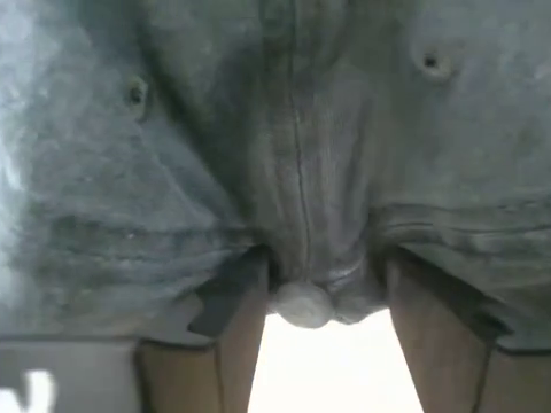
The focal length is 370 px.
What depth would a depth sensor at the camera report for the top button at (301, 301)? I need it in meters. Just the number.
0.112
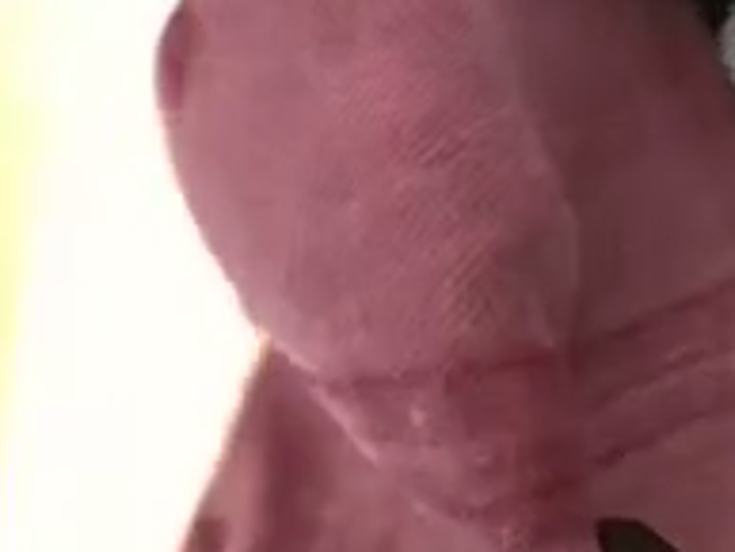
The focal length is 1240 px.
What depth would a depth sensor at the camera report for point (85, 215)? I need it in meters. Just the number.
0.326
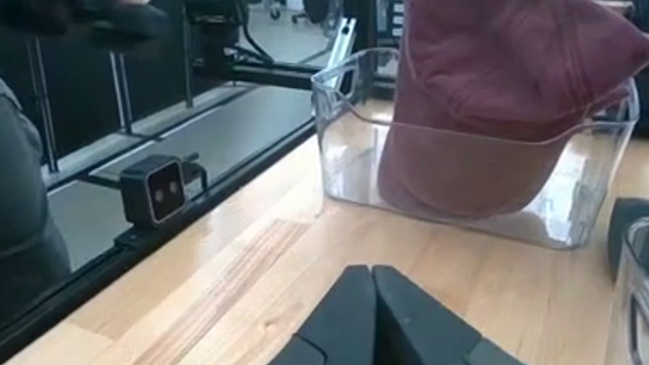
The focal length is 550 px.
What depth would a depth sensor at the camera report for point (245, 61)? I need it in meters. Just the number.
0.861
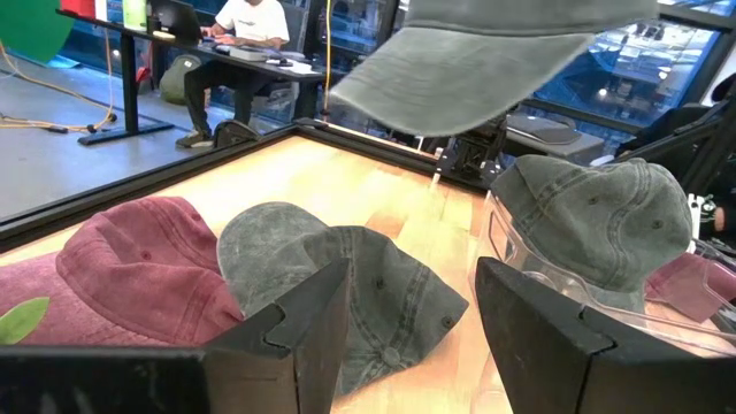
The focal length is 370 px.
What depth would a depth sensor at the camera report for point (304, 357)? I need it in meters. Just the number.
0.061
